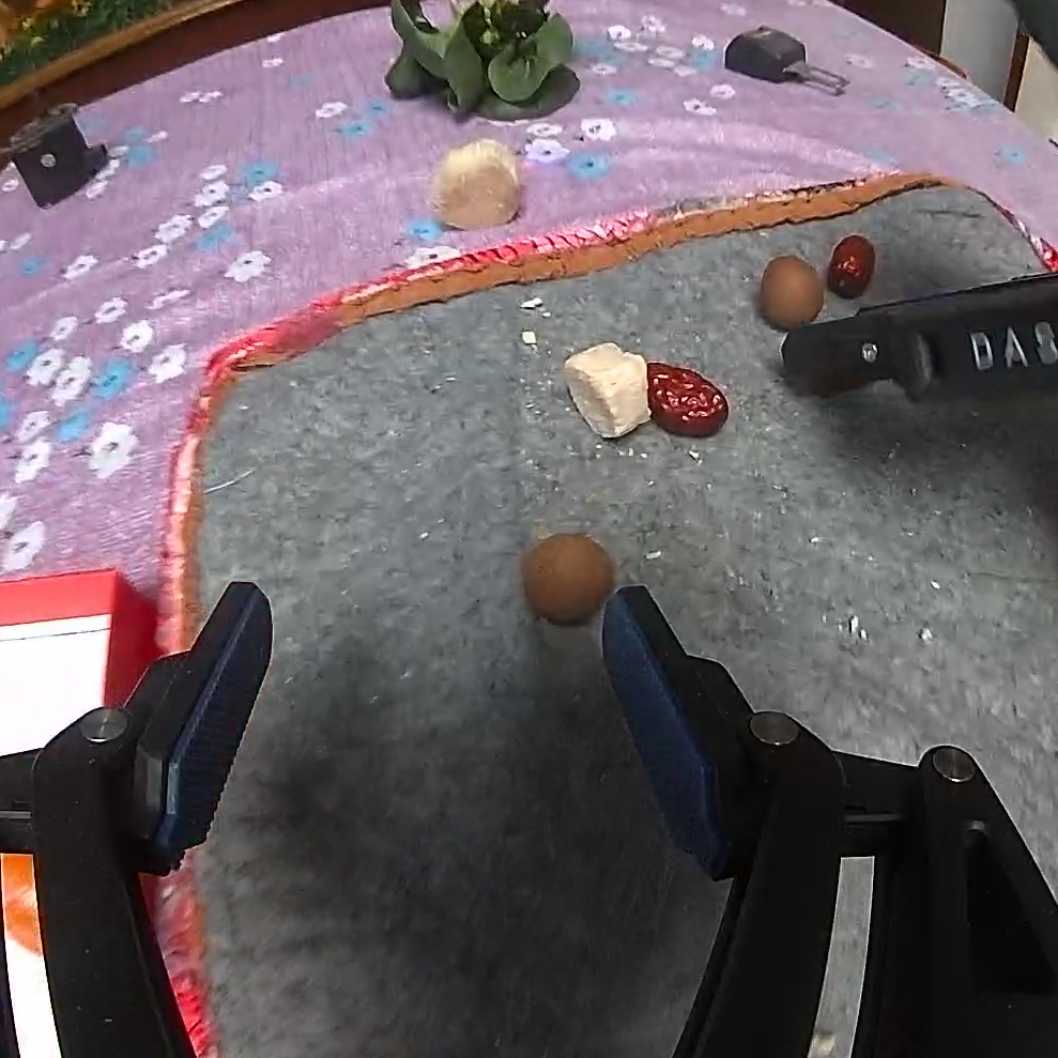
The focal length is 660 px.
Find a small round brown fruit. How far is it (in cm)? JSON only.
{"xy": [569, 575], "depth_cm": 15.2}
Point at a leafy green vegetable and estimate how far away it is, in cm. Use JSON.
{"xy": [492, 54], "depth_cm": 35.9}
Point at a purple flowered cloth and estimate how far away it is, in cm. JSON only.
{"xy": [121, 276], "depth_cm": 32.4}
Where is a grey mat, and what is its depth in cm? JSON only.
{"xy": [443, 867], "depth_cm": 12.6}
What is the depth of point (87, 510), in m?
0.223
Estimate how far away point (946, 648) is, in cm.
13.1
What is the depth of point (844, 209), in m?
0.240
